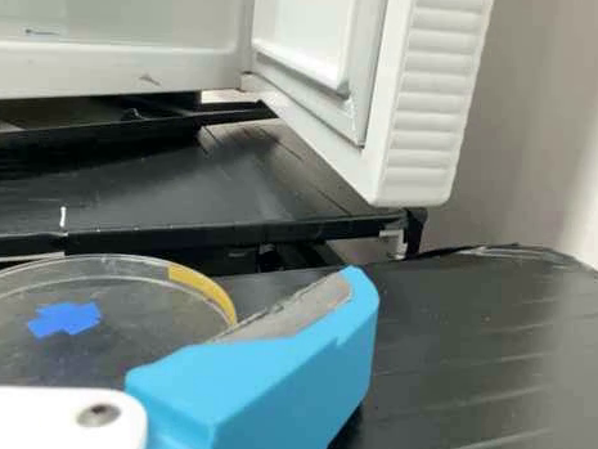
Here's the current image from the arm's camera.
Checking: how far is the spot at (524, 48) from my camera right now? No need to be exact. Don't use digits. thirty-three centimetres
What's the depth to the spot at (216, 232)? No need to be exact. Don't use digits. twenty-nine centimetres
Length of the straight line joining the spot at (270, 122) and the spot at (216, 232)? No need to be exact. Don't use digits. twenty-seven centimetres
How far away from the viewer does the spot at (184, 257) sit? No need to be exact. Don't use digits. thirty centimetres
